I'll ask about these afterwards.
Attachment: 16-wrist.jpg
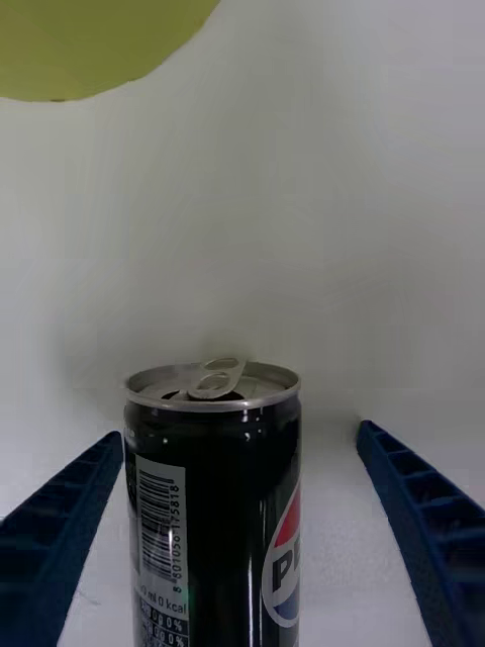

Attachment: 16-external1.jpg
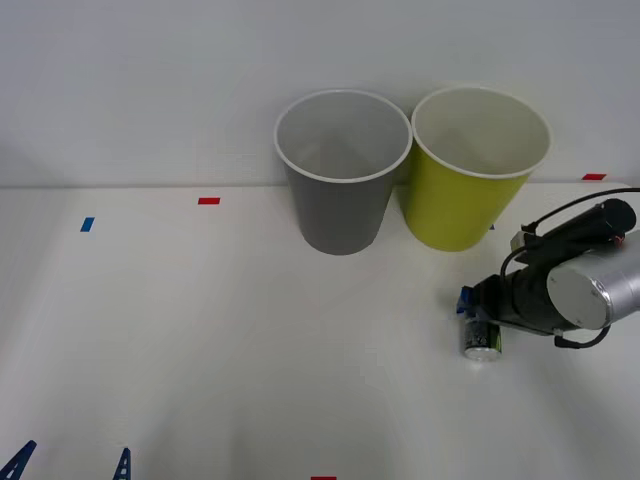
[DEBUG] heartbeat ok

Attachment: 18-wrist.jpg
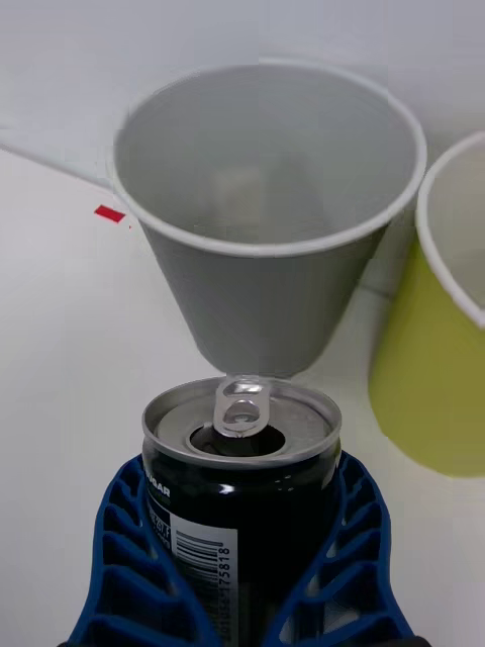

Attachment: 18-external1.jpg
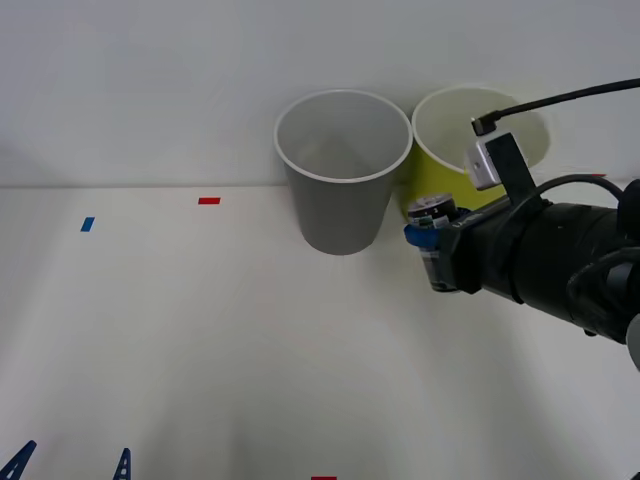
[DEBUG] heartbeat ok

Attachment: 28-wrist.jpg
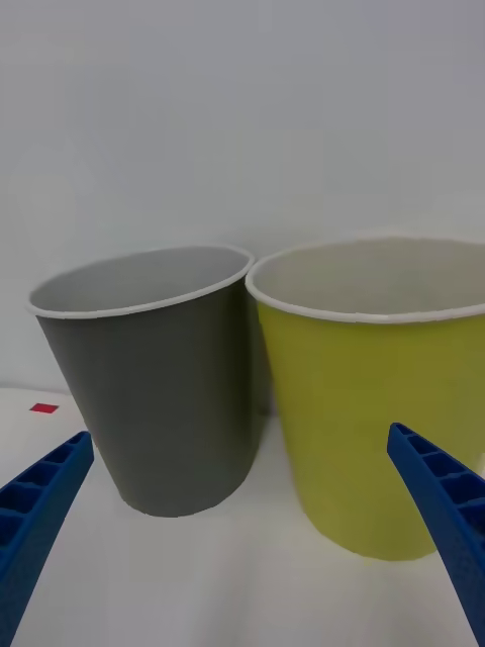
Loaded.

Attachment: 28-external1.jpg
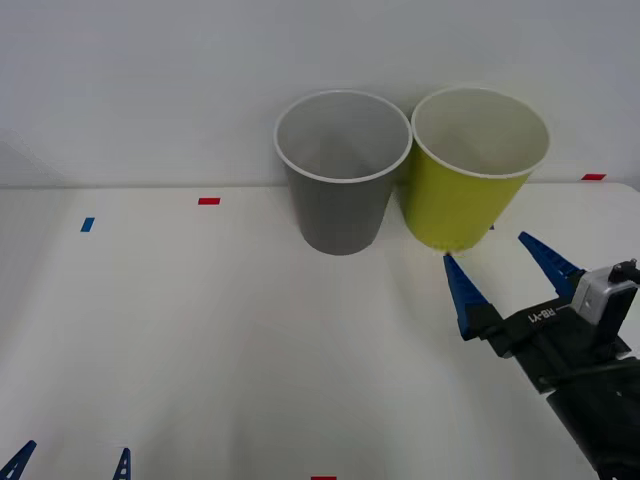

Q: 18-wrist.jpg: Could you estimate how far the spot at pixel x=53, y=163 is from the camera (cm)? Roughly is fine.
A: approx. 59 centimetres
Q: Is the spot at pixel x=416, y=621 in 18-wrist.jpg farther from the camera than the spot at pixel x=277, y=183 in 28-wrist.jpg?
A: no
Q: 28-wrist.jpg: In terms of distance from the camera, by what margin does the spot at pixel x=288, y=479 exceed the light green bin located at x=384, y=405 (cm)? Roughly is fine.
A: approx. 17 centimetres
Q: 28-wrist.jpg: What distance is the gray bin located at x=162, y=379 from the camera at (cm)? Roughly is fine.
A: approx. 32 centimetres
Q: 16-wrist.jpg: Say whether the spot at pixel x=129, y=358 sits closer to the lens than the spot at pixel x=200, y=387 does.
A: no
